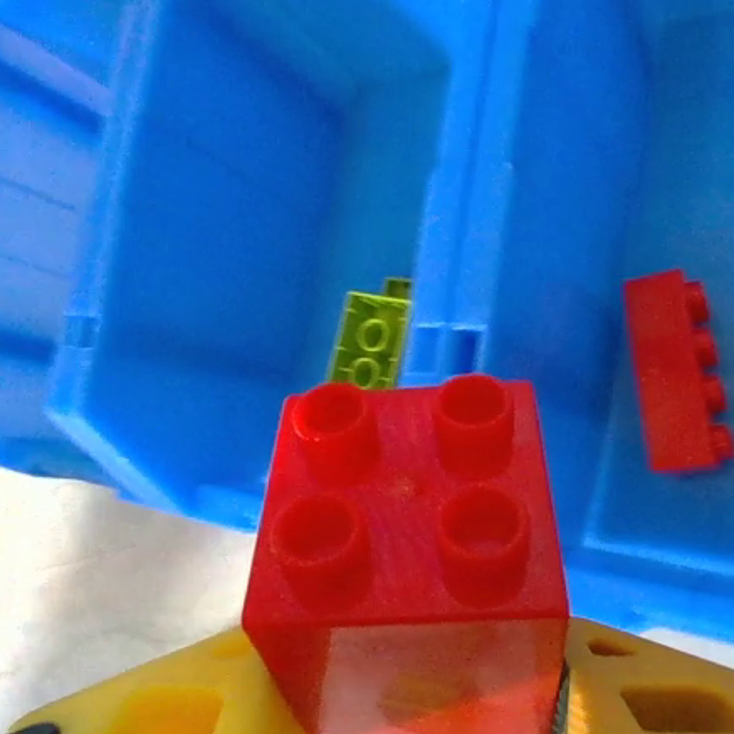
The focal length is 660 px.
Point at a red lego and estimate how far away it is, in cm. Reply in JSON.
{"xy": [403, 617], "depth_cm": 6.7}
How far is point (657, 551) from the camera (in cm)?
23.0
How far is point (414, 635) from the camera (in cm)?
6.9
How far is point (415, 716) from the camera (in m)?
0.083
